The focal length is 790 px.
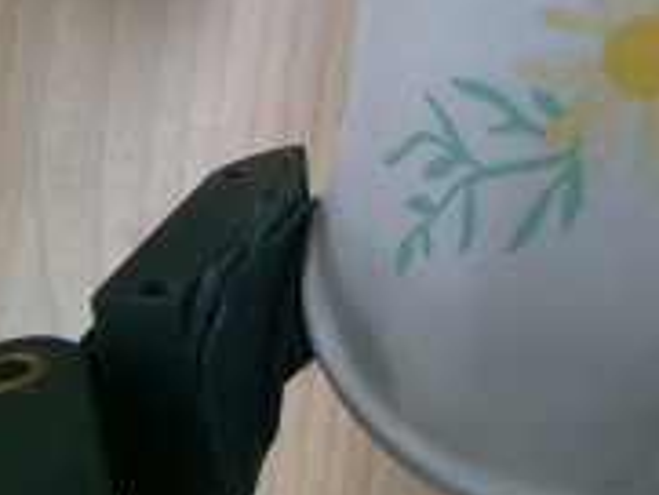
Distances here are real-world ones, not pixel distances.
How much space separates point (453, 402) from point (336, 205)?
21 millimetres

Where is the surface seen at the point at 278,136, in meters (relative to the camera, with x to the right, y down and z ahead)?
(-0.010, -0.023, 0.171)

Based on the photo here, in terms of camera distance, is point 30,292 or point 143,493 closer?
point 143,493

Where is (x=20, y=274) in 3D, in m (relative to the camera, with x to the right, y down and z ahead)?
(-0.060, 0.005, 0.176)

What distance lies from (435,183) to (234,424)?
0.115ft

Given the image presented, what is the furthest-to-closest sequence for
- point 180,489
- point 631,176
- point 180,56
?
point 180,56
point 180,489
point 631,176

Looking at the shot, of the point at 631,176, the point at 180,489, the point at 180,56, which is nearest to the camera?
the point at 631,176

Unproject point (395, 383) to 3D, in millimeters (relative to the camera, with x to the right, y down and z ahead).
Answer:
(6, 12, 70)

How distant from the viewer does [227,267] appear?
7.6cm

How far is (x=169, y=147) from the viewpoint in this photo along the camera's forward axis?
173 mm

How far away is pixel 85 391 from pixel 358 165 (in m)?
0.028

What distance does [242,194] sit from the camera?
3.48 inches

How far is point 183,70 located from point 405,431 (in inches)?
4.72

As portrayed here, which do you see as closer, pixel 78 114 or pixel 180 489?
pixel 180 489

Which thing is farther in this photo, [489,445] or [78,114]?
[78,114]

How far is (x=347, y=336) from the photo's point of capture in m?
0.075

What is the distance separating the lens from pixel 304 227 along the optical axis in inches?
3.64

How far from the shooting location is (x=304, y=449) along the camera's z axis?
173 mm

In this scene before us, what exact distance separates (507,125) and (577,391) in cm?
2.1

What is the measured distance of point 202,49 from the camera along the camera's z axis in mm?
171

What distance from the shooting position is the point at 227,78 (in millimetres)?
171

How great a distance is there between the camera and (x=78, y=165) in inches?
6.86
